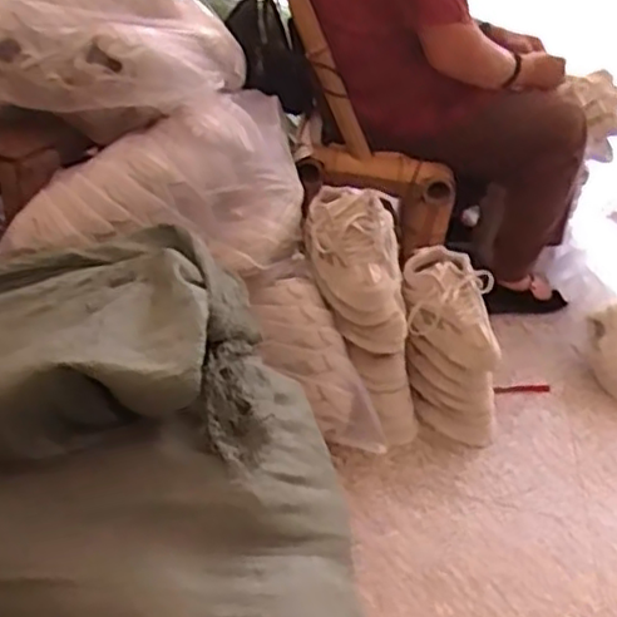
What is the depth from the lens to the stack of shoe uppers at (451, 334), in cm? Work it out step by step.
Opposite edges: (447, 249), (459, 443)
Physical size across the line of sight: about 34.0 cm
Size in pixels = sqrt((459 - 447)^2 + (443 - 249)^2) = 194 px
Focal length: about 810 px
Distance = focal length * physical size / size in pixels = 810 * 34.0 / 194 = 142.0 cm
